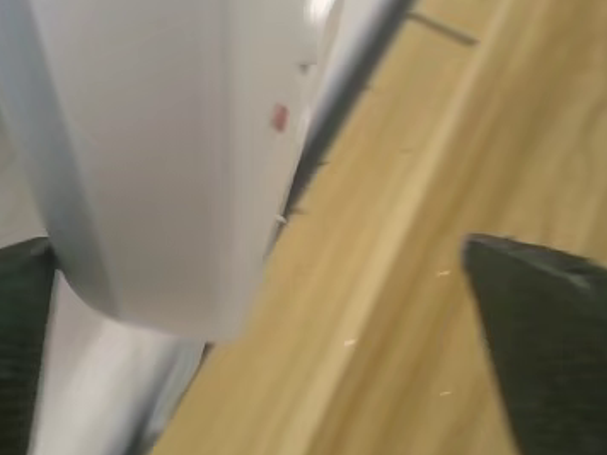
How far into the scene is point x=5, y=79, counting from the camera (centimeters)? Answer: Estimated at 6.7 centimeters.
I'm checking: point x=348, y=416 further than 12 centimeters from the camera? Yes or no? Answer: Yes.
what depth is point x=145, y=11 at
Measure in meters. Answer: Its depth is about 0.060 meters.
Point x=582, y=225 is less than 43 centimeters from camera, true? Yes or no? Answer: Yes.
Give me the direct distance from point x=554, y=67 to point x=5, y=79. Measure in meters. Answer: Around 0.374 meters, point to point.
